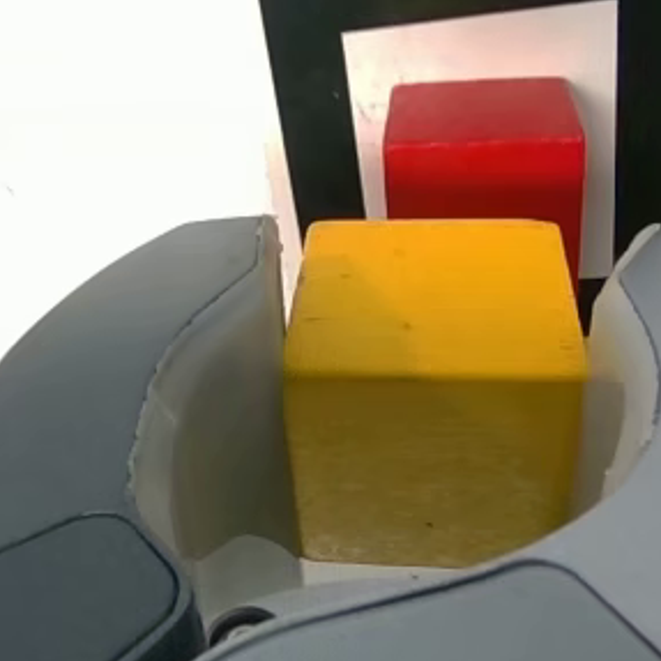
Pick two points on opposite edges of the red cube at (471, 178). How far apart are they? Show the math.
Physical size ≈ 3.9 cm
Opposite edges: (385, 178), (583, 178)
Size in the image = 583 - 385 = 198 px
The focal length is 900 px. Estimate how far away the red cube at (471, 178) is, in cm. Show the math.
Distance from the camera = focal length * physical size / size in the image = 900 * 3.9 / 198 = 17.7 cm
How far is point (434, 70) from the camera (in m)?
0.21
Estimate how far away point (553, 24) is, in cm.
20.1
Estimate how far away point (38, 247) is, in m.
0.25
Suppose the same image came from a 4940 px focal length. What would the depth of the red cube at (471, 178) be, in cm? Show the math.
Distance from the camera = focal length * physical size / size in the image = 4940 * 3.9 / 198 = 97.3 cm
